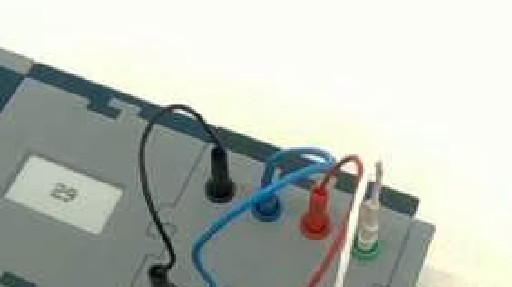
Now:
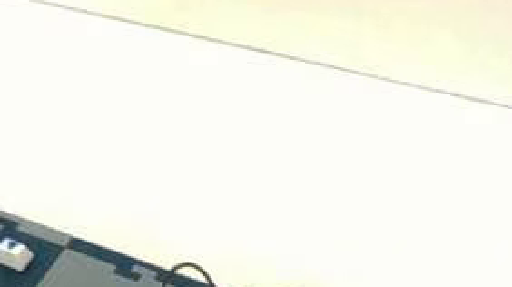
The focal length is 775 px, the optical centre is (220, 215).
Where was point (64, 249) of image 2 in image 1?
[24, 78]
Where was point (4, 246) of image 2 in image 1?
out of view
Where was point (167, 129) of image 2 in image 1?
out of view
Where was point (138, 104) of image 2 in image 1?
out of view
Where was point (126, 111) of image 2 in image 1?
out of view
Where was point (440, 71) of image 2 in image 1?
out of view
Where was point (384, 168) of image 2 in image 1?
out of view
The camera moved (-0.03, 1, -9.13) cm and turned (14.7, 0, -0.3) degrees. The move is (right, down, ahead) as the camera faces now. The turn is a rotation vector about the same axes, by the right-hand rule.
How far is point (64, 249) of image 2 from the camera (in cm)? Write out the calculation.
In image 1: (24, 78)
Lens distortion: small
Without the rotation = (24, 78) rotated by (-14.7, 0, 0.3) degrees = (27, 277)
Parallax in x = 27 − 64 = -37 px
Pixels from centre = 27 − 220 = -193 px
Depth = (focal length × move right − pixels from centre × move ahead) / parallax = (775 × (-0.03) − (-193) × (-9.13)) / (-37) = (-23.25 − 1762.09) / (-37) = -1785.34 / (-37) = 48.3 cm
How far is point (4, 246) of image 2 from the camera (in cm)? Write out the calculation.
In image 1: out of view, so can't triangulate
Estimated depth ≈ 46.4 cm
